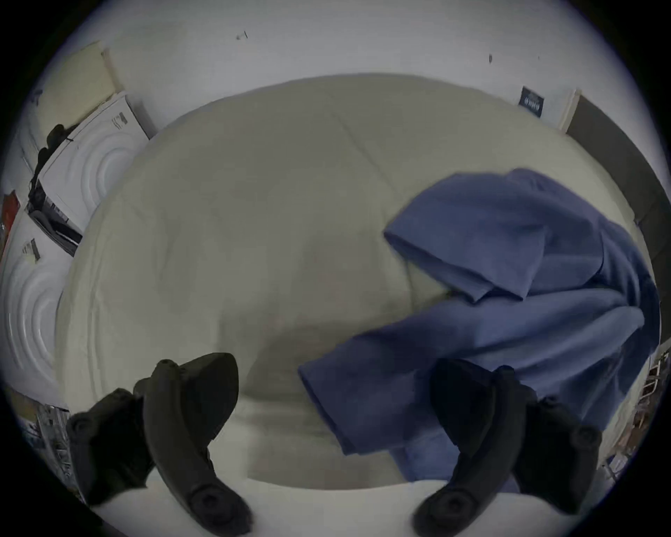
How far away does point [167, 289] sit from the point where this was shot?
119 mm

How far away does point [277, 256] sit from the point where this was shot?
120 mm

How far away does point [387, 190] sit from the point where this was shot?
137 mm

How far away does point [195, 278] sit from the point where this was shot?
120 mm

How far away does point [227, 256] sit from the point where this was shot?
125 mm

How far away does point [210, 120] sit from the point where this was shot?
339 mm

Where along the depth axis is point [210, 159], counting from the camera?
204 mm

